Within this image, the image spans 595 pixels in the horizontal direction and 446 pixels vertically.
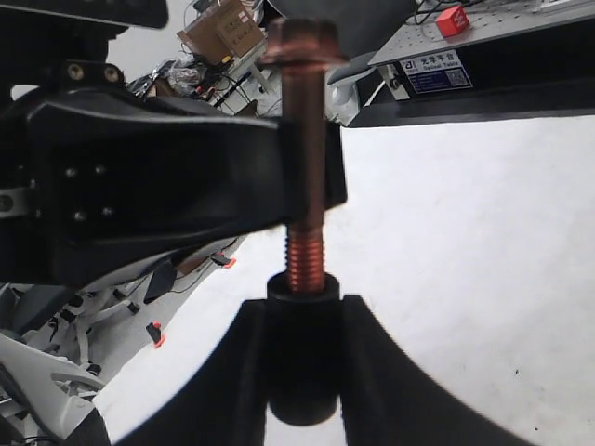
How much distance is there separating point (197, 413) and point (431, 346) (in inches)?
14.17

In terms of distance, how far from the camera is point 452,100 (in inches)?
27.32

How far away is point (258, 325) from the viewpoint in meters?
0.106

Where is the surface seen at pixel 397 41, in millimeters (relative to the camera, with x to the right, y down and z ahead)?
(167, -286, 810)

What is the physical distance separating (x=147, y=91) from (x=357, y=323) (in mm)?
2212

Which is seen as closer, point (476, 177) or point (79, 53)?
point (79, 53)

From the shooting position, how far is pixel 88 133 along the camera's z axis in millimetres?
125

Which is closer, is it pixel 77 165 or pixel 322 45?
pixel 322 45

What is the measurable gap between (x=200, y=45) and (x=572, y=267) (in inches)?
81.08

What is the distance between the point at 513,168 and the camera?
0.496m

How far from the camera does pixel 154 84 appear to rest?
213.1 centimetres

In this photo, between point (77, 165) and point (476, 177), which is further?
point (476, 177)

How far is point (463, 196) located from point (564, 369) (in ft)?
0.748

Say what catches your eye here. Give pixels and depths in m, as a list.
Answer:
- bolt (305, 140): 0.097 m
- black sleeve (303, 353): 0.104 m

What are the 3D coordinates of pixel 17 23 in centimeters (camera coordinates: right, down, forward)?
(-10.5, -6.6, 16.8)

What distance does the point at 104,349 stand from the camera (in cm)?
242.0

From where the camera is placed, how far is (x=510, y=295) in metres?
0.388

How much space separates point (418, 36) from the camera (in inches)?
30.22
